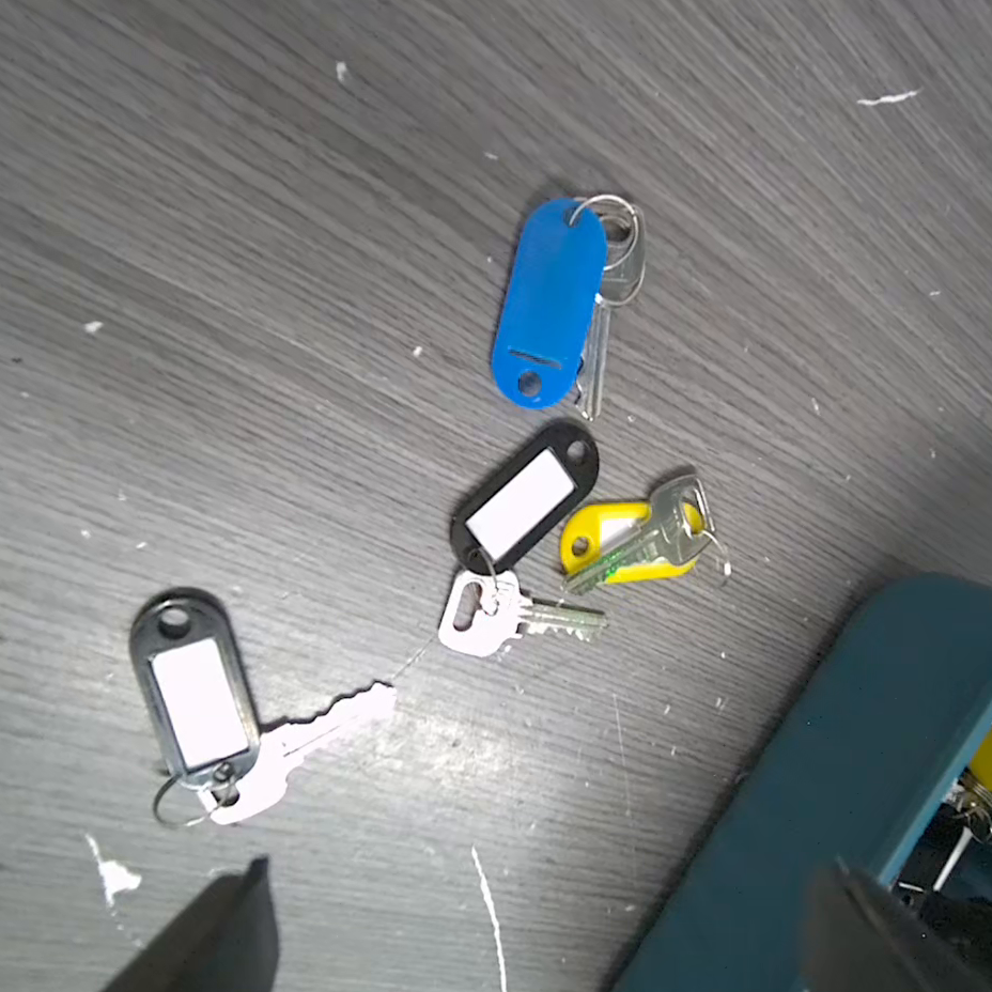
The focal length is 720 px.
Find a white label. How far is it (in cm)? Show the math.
Pixel: (532, 493)
Opposite edges: (478, 544), (562, 466)
Size in the image = sqrt((562 - 478)**2 + (544 - 466)**2) = 115 px
True size ~ 3.1 cm
Depth = focal length * true size / size in the image = 720 * 3.1 / 115 = 19.4 cm
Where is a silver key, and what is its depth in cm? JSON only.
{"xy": [490, 613], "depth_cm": 20.1}
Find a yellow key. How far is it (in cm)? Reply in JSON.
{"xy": [597, 524], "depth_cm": 20.8}
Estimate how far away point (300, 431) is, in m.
0.171
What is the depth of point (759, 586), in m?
0.242
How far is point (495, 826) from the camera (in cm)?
22.4
